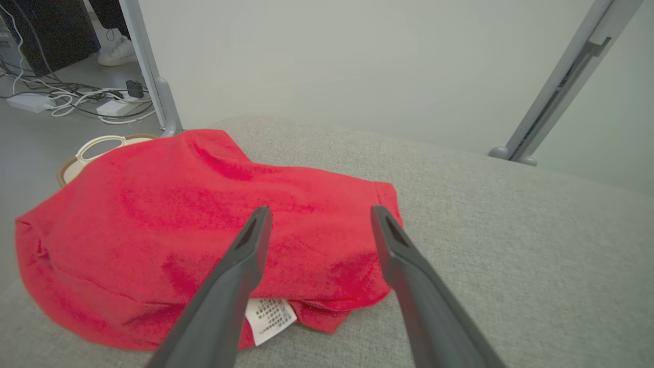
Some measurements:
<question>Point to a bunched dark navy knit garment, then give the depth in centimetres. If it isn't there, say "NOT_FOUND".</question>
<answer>NOT_FOUND</answer>
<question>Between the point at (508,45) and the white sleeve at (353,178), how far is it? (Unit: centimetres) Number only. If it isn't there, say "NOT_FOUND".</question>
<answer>NOT_FOUND</answer>
